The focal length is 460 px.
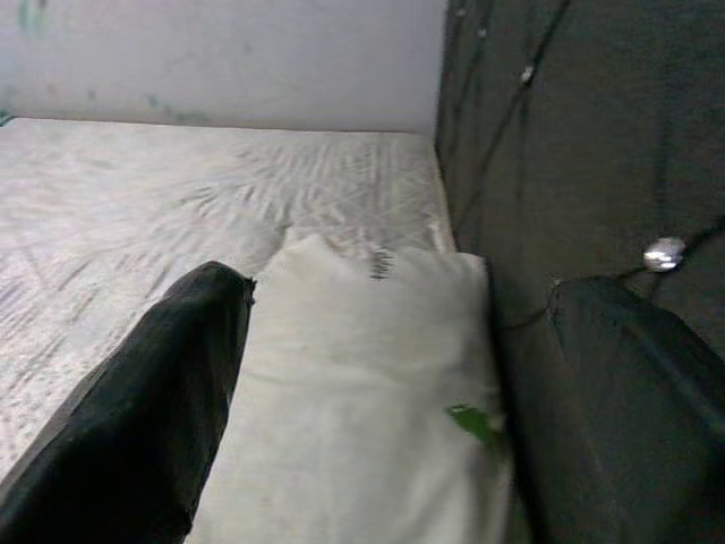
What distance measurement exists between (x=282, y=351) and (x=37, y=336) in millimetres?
452

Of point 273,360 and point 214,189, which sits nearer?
point 273,360

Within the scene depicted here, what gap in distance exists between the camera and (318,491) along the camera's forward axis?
0.31 metres

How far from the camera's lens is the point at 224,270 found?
0.09 metres

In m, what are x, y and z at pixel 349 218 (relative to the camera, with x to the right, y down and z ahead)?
(-0.028, -0.101, 0.933)

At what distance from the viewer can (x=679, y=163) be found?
8.78 inches

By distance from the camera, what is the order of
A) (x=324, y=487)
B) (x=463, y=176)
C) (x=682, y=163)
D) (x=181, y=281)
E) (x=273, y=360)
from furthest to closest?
(x=463, y=176) → (x=273, y=360) → (x=324, y=487) → (x=682, y=163) → (x=181, y=281)

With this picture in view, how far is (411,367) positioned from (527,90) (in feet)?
0.97

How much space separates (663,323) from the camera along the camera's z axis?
0.07m

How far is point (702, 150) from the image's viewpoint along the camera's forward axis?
207mm

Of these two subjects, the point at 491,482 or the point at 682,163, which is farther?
the point at 491,482

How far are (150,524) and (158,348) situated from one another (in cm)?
2.3

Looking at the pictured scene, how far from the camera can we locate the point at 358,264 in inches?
21.19

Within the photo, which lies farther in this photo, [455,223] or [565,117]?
[455,223]

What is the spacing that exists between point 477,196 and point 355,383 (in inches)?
15.53

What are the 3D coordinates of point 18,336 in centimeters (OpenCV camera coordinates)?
(-48.7, 9.5, 65.3)

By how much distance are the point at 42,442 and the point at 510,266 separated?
0.48 m

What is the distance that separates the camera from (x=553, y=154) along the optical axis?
0.38 meters

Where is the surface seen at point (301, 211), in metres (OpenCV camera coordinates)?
(-0.127, -0.117, 0.953)

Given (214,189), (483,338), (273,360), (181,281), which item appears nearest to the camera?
(181,281)

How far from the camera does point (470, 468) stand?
33.3 centimetres

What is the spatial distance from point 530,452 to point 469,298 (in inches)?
6.93

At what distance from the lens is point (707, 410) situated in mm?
60
